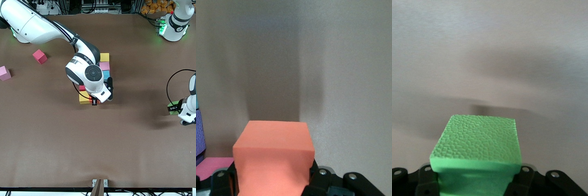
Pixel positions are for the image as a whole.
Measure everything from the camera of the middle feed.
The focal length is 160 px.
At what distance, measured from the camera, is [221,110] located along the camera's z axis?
0.21 meters

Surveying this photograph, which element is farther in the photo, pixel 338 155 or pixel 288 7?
pixel 338 155

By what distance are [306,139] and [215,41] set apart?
6.72 inches

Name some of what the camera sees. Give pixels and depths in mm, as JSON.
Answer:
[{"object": "orange block", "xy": [273, 153], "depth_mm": 115}]

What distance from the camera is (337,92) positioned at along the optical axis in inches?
8.07

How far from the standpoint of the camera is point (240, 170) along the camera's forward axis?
0.12 m

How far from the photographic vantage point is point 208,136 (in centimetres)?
22.0

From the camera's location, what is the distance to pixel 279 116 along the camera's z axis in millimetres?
212

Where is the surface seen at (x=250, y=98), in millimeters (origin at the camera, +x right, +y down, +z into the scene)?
(-59, 1, 210)

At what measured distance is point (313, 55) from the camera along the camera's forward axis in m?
0.20

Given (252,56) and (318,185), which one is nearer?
(318,185)

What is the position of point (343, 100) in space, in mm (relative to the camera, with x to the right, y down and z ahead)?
(64, 3, 206)

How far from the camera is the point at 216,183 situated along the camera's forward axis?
9.8 cm

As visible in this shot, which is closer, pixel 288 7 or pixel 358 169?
pixel 288 7

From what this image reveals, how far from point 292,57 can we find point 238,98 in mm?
91

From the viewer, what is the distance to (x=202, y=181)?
4.22 inches

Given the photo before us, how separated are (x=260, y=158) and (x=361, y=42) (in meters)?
0.17

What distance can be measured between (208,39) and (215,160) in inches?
6.55
